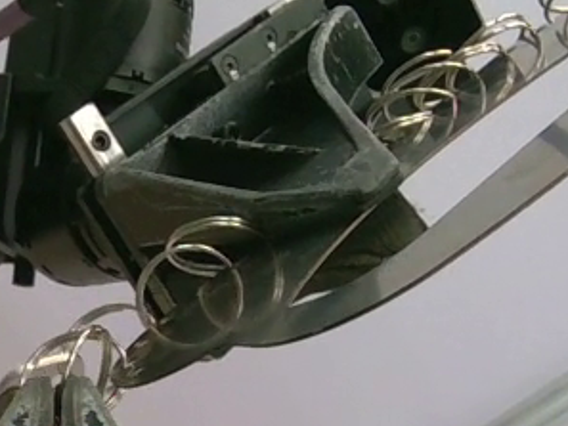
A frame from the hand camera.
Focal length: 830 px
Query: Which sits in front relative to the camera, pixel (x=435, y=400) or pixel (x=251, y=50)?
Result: Pixel (x=251, y=50)
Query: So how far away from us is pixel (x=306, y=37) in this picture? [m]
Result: About 0.240 m
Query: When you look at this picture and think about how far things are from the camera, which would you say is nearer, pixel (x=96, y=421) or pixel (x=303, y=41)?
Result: Pixel (x=96, y=421)
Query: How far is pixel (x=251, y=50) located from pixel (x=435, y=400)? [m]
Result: About 0.771 m
